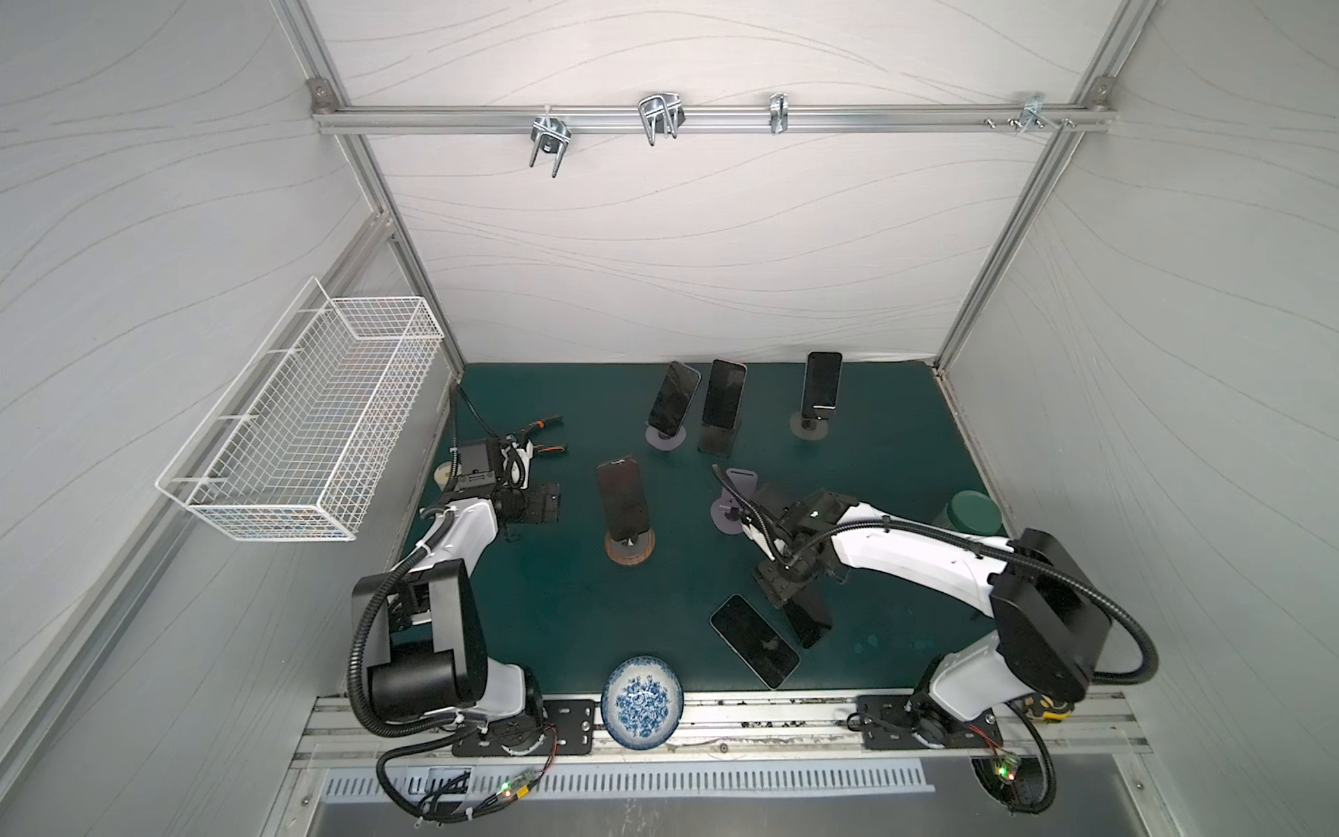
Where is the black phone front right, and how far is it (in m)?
(734, 618), 0.849 m
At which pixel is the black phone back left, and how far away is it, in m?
(679, 388), 1.011 m
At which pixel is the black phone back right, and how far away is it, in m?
(820, 363), 1.034 m
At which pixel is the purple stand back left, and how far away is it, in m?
(659, 440), 1.106 m
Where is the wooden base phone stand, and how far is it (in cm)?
(634, 551), 93.0 cm
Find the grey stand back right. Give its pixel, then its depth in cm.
(806, 428), 112.9 cm
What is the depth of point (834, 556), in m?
0.61
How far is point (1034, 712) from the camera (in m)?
0.74
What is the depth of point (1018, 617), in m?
0.43
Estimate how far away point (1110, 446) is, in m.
0.80
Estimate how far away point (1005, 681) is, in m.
0.53
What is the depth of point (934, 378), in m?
1.25
